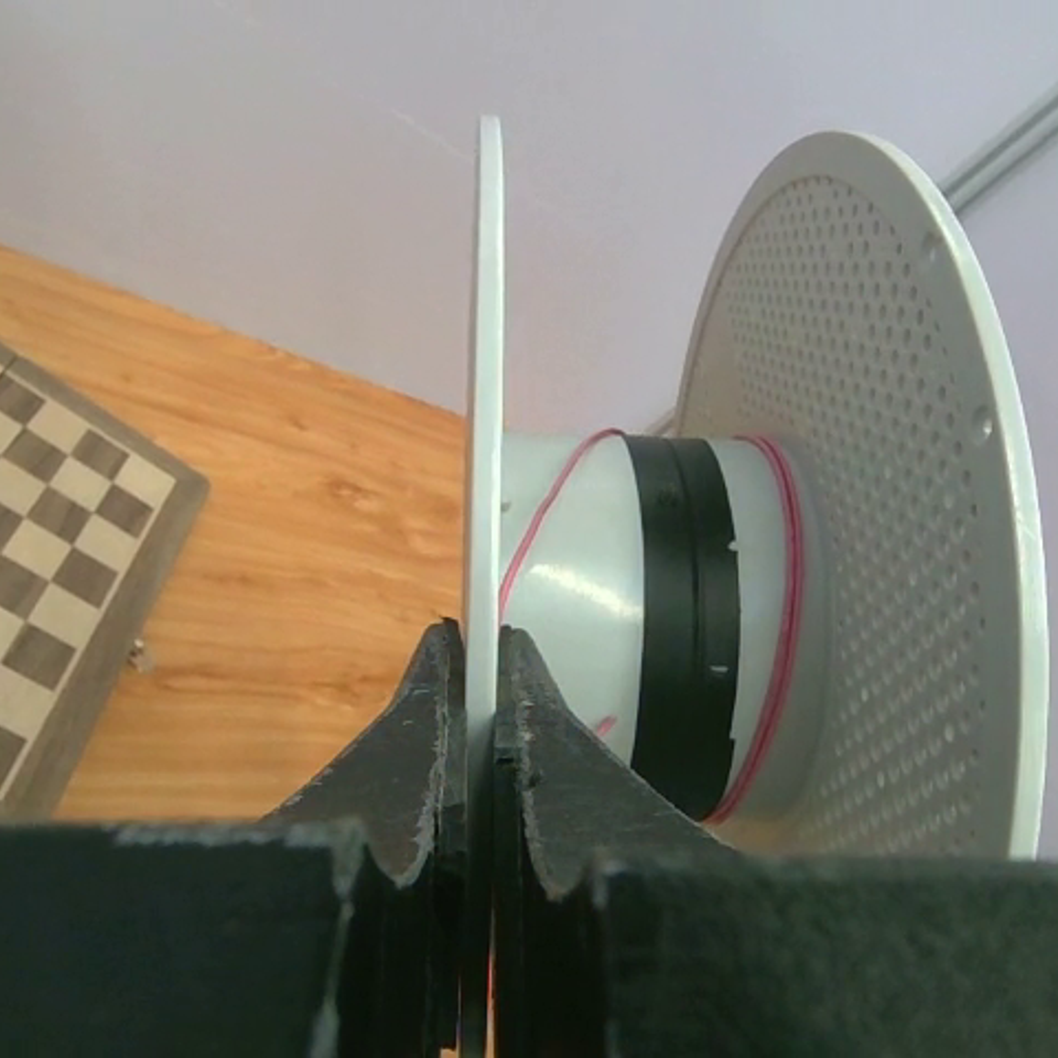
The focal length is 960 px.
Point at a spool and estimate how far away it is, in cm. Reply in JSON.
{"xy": [768, 589], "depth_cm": 16.4}
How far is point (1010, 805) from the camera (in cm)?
10.9
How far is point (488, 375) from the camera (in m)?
0.117
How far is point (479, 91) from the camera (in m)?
0.698
